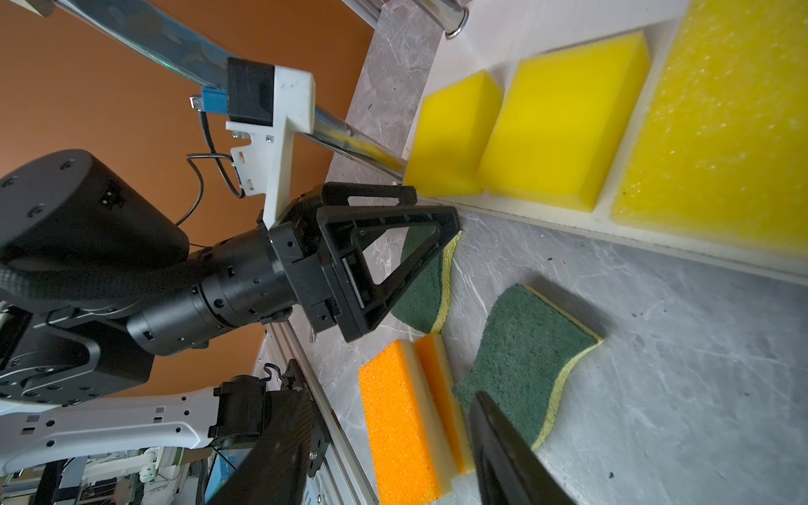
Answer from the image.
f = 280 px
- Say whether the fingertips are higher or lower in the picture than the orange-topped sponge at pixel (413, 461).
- In the picture, the fingertips appear higher than the orange-topped sponge at pixel (413, 461).
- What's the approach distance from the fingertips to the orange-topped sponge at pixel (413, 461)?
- 6.7 centimetres more.
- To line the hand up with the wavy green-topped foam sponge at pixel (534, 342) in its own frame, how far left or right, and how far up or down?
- It's 10.7 centimetres right and 6.9 centimetres down in the gripper's frame.
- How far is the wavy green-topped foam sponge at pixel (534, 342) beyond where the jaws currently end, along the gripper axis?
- Approx. 9.6 centimetres.
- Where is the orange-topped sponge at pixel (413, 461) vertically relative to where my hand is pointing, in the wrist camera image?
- It's 15.9 centimetres down.
